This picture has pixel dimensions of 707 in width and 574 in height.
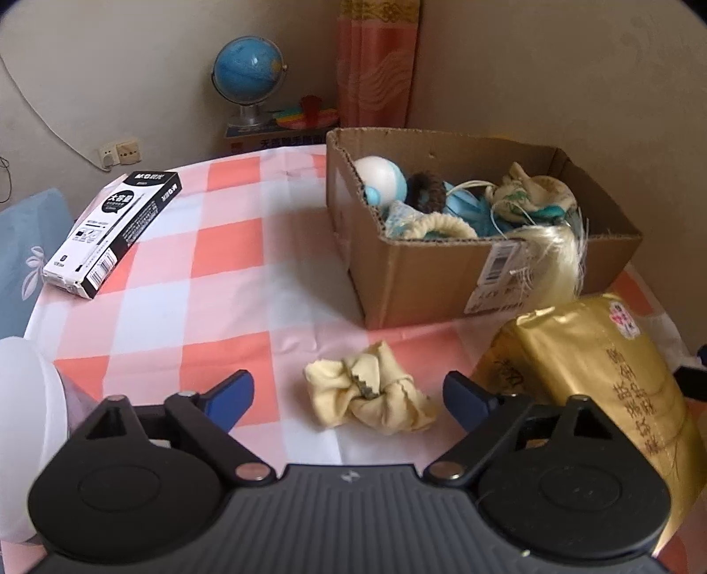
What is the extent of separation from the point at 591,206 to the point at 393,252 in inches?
8.84

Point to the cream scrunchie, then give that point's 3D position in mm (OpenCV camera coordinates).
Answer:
[369,400], at (9, 47, 143)

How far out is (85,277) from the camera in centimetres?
18.6

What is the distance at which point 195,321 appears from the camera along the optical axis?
192mm

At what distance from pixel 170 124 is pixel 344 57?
658 mm

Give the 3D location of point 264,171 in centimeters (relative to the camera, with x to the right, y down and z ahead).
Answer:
(-8.5, -12.5, 30.6)

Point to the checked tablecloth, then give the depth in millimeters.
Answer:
(221, 300), 203 millimeters

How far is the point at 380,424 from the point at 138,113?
3.999ft

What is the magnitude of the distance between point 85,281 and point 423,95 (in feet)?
2.413

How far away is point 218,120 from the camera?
949 mm

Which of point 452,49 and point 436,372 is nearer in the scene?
point 436,372

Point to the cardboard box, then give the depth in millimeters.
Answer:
[442,283], 164 millimeters

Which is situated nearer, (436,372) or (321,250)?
(436,372)

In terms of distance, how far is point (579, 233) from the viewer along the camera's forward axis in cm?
16.2

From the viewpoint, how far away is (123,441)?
5.9cm

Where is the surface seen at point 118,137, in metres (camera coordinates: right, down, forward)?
(-0.830, -0.572, 0.856)

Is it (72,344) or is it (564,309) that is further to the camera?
(72,344)

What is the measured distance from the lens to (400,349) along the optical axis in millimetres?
185

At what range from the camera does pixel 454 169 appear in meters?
0.258

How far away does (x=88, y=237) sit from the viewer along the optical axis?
0.697 feet
